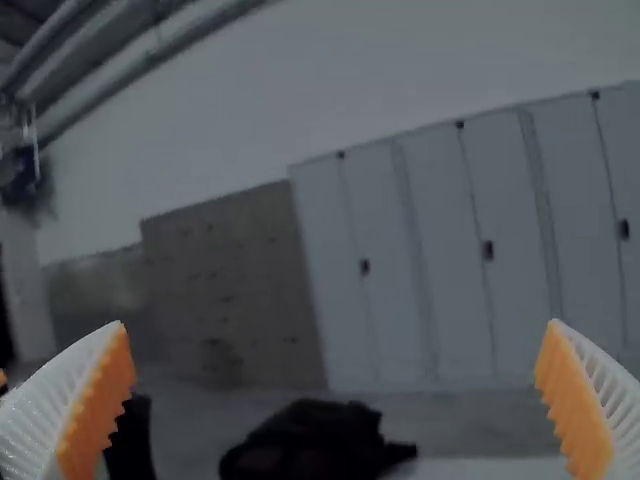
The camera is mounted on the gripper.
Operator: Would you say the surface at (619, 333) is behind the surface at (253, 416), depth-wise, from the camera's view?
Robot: no
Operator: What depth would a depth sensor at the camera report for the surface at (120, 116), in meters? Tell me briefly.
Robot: Approximately 5.69 m.
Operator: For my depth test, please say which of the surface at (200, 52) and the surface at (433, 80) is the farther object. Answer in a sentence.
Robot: My answer is the surface at (200, 52).
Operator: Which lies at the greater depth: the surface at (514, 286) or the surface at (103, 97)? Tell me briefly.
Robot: Farther: the surface at (103, 97)
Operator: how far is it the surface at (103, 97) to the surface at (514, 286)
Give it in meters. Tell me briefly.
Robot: Approximately 4.98 m.
